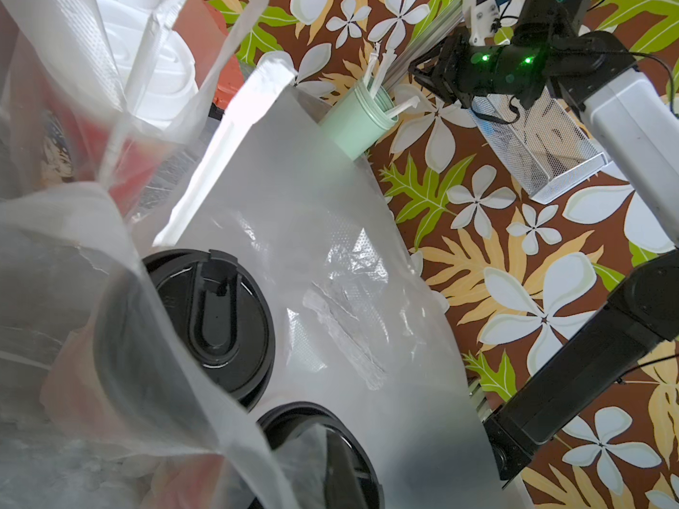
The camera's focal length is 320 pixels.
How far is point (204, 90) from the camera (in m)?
0.211
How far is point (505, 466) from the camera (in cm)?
43.0
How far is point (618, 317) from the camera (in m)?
0.335
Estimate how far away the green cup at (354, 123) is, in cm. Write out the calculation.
True size: about 14.6 cm
Opposite edges: (335, 143), (386, 92)
Size in pixels = sqrt((386 - 335)^2 + (143 - 92)^2) = 72 px
Distance from the camera = focal length * true size / size in pixels = 320 * 14.6 / 72 = 64.9 cm
